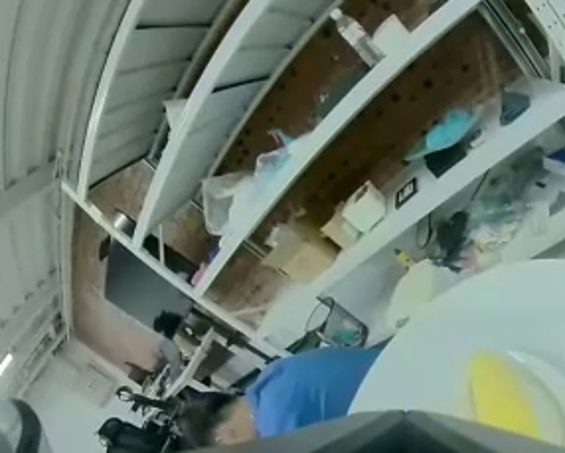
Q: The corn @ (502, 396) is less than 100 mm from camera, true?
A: No.
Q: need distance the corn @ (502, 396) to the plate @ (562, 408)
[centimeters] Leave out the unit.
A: 6.0
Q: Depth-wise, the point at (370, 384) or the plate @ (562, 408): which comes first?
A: plate @ (562, 408)
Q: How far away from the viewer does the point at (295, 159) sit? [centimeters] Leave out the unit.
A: 104.9
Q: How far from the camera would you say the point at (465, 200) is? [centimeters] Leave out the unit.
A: 127.9
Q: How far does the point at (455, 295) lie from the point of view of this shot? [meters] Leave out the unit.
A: 0.404
